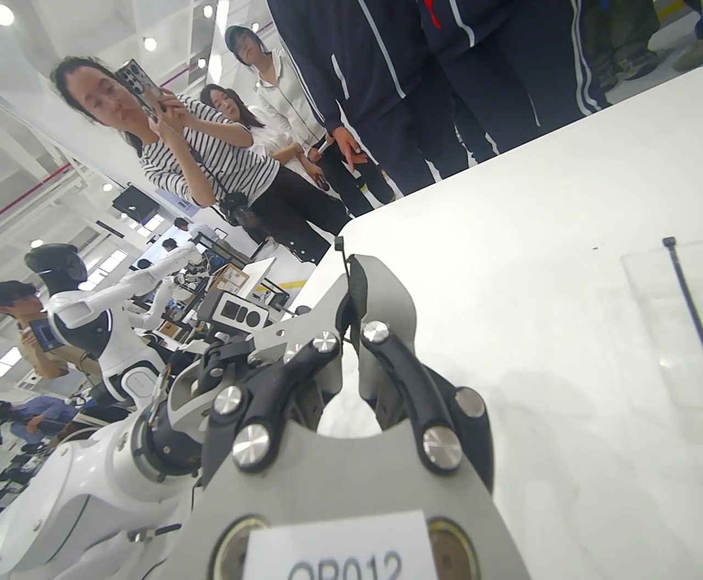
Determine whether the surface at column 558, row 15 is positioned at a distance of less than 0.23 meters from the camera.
no
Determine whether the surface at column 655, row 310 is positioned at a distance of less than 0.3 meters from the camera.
yes
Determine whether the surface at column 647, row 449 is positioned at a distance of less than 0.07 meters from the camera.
no
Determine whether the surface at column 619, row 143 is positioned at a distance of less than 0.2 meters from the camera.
no
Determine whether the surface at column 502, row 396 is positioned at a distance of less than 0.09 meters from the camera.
no
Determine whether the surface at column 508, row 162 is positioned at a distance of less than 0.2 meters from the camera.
no
